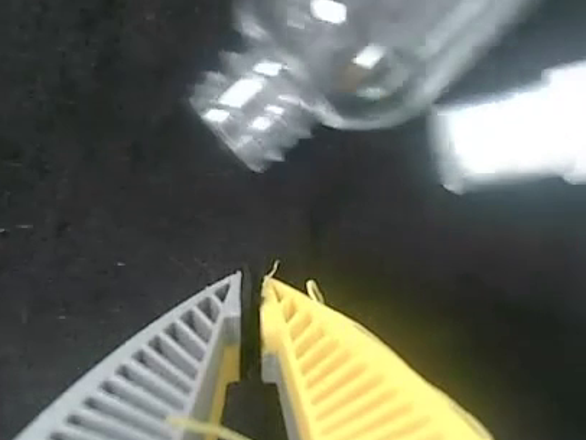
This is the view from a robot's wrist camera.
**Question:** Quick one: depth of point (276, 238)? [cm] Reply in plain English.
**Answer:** Relative to the camera, point (276, 238) sits at a depth of 15.0 cm.

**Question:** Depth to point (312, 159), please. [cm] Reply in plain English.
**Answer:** By my estimate, point (312, 159) is 15.1 cm from the camera.

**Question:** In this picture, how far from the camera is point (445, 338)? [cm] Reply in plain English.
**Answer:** The estimated depth of point (445, 338) from the camera is 14.8 cm.

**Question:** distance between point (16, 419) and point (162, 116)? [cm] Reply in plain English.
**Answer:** Between point (16, 419) and point (162, 116), the distance is 7.4 cm.

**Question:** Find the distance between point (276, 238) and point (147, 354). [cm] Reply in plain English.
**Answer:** The straight-line distance between point (276, 238) and point (147, 354) is 4.9 cm.

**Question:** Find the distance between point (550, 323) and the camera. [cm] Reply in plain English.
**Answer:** In camera coordinates, point (550, 323) has a depth of 14.7 cm.

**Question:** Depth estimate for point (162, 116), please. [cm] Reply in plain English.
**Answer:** The depth of point (162, 116) is 15.2 cm.

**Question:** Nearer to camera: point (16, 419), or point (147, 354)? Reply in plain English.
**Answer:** Looking at point (16, 419) and point (147, 354), what sits nearer the lens is point (147, 354).

